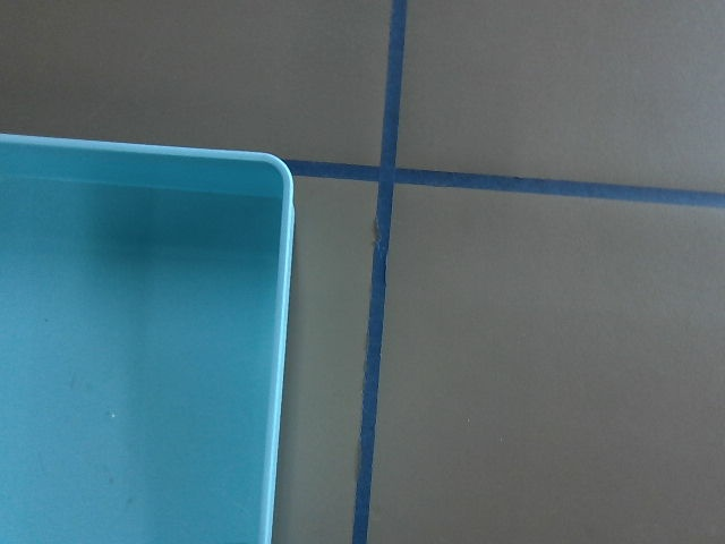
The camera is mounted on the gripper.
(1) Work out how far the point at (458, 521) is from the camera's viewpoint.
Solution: approx. 0.363 m
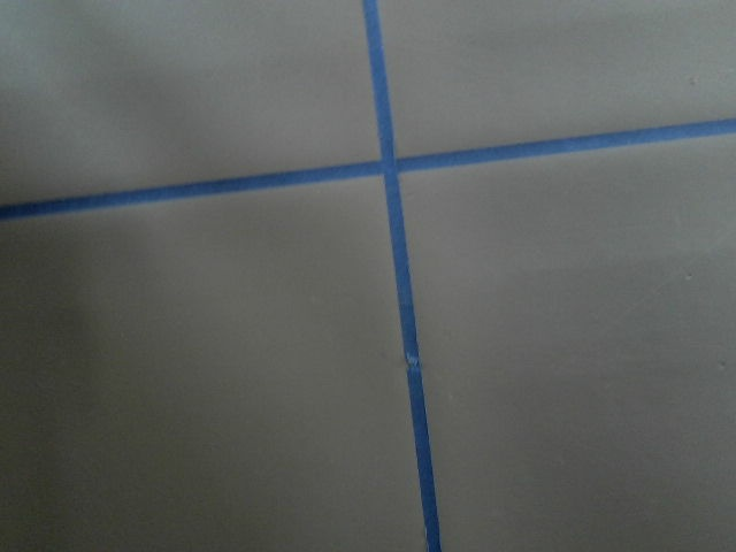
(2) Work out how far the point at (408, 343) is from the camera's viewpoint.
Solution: approx. 0.365 m
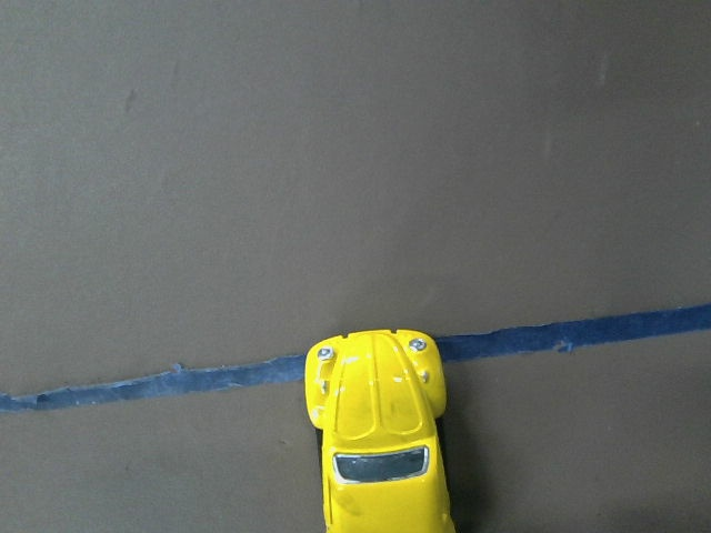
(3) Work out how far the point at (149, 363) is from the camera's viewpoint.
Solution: approx. 0.197 m
